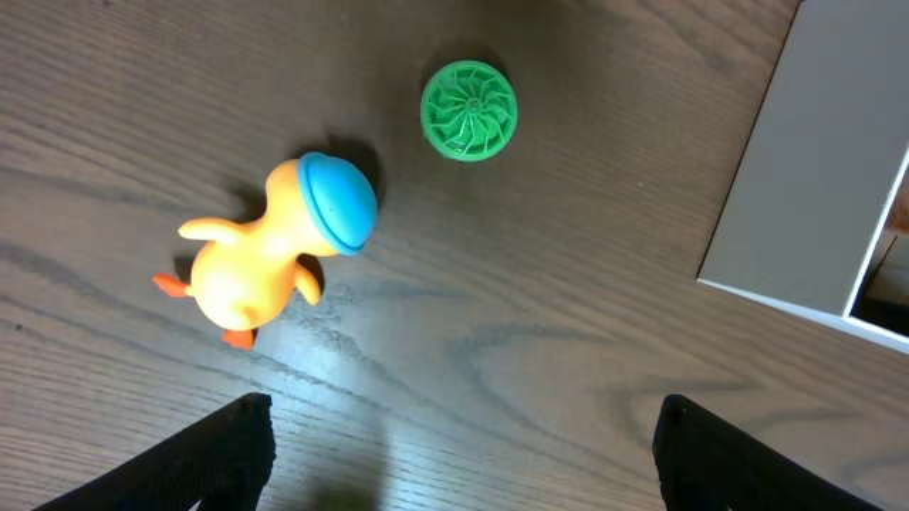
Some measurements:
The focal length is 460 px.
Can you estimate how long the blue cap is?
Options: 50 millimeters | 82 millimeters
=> 50 millimeters
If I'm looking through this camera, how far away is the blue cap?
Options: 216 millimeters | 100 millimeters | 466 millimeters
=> 216 millimeters
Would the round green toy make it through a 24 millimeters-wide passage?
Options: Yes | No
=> No
